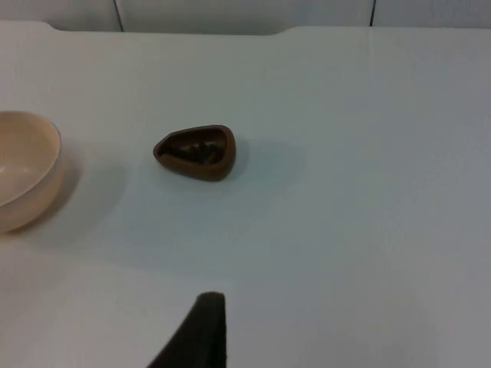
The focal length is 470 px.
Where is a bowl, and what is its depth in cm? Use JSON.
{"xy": [33, 192], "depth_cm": 45.3}
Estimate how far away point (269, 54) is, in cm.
68.7
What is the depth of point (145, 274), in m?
0.46
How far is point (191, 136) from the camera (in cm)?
55.1
